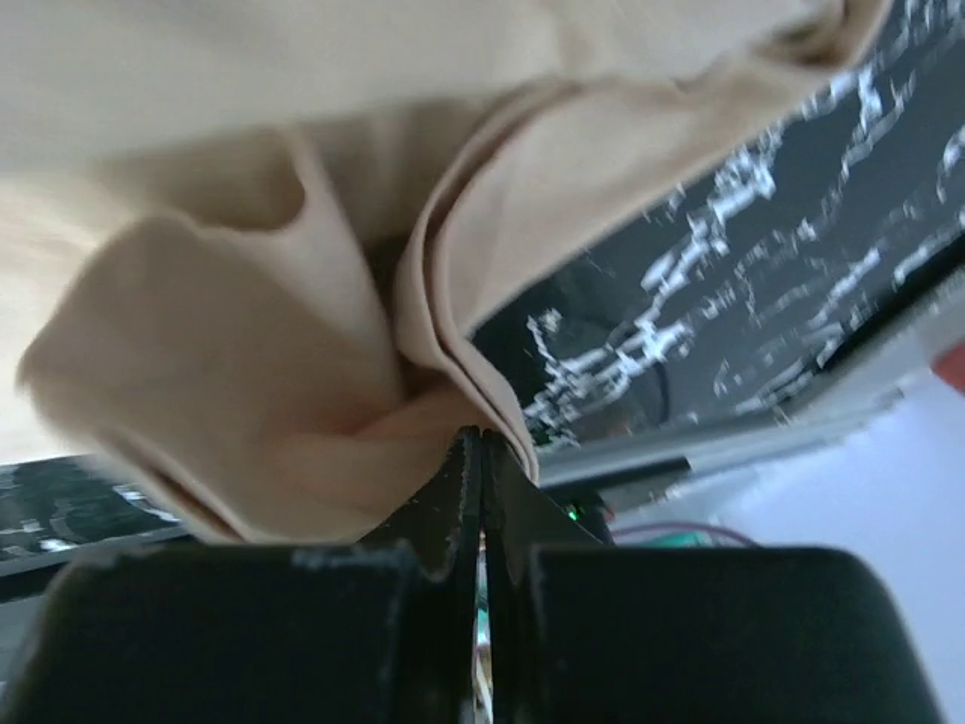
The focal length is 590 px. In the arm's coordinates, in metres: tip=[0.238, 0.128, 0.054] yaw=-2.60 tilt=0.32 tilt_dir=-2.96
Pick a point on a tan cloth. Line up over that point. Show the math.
Tan cloth: at (226, 350)
Spot straight below the gripper: (429, 294)
Gap right in the image ~ -0.051 m
Gap up in the image ~ 0.028 m, after correcting for the viewing angle (in raw pixels, the point is below the landing spot)
Image right, in the arm's axes = (cos(yaw), sin(yaw)) = (cos(-2.60), sin(-2.60)) = (-0.857, -0.516)
Image up, in the arm's axes = (-sin(yaw), cos(yaw)) = (0.516, -0.857)
Move = gap right * image right + gap up * image up = -0.051 * (-0.857, -0.516) + 0.028 * (0.516, -0.857) = (0.058, 0.002) m
Goal = tip + move = (0.238, 0.128) + (0.058, 0.002) = (0.296, 0.130) m
Length of the move = sqrt(0.058**2 + 0.002**2) = 0.058 m
Lined up to begin with (within 0.02 m)? 0.058 >= 0.02, so no
